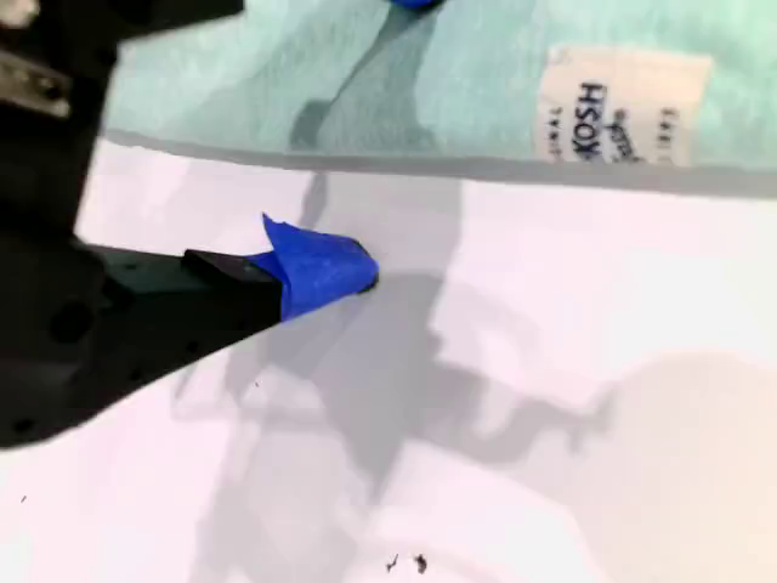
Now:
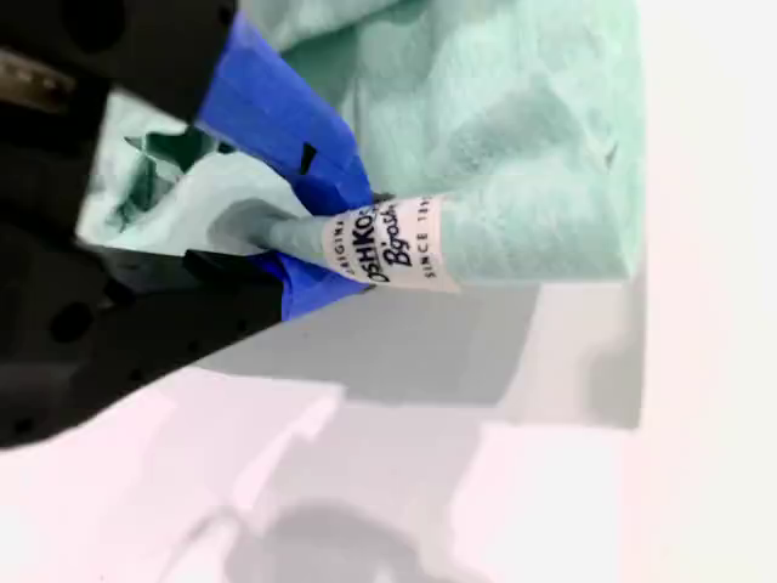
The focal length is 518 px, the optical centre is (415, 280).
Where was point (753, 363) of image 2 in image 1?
out of view
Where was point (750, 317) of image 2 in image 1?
out of view
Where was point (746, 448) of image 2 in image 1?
out of view
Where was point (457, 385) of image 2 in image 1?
out of view
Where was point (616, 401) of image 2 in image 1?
out of view
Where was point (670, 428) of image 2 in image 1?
out of view
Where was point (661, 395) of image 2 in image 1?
out of view
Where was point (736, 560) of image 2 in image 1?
out of view
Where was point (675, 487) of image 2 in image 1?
out of view
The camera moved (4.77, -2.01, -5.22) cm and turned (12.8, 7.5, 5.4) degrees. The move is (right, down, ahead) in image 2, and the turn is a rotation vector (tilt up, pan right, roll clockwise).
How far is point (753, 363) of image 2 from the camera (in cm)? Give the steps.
In image 1: out of view, so can't triangulate
Depth ≈ 12.1 cm
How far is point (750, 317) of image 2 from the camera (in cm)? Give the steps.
In image 1: out of view, so can't triangulate
Depth ≈ 12.4 cm
